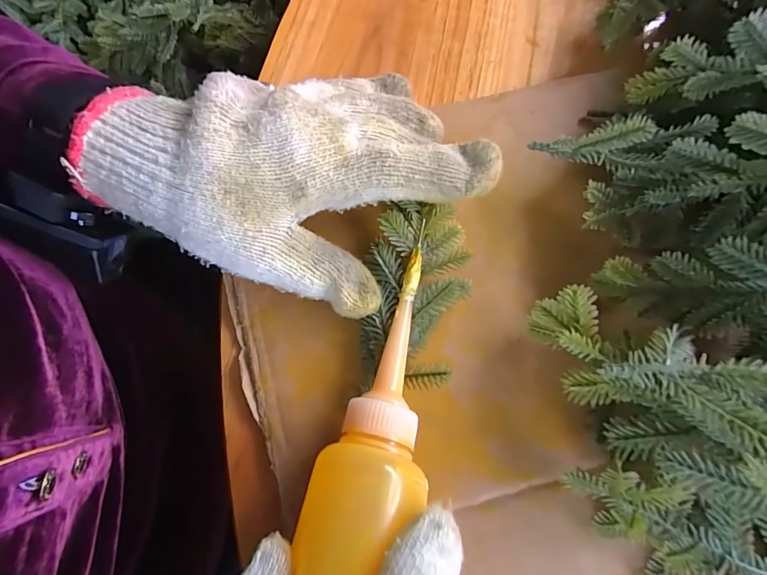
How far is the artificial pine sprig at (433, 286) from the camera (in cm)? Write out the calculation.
Edges: (425, 202), (408, 387)
Physical size ≈ 8.9 cm
Size in pixels = √((425 − 408)² + (387 − 202)²) = 186 px
Focal length ≈ 440 px
Depth = focal length × physical size ÷ size in pixels = 440 × 8.9 ÷ 186 = 21.1 cm
